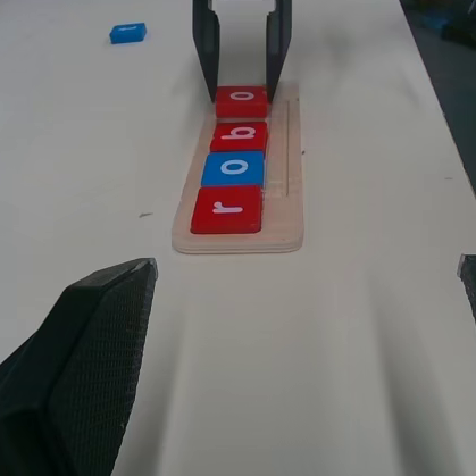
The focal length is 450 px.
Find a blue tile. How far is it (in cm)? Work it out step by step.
Location: (127, 32)
Edges: (109, 36), (146, 31)
Size in the image = √((146 - 109)² + (36 - 31)²) = 37 px
Physical size ≈ 3.6 cm
Distance = focal length · physical size / size in the image = 450 · 3.6 / 37 = 43.8 cm
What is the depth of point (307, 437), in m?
0.143
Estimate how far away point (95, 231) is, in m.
0.225
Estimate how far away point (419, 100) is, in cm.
30.9
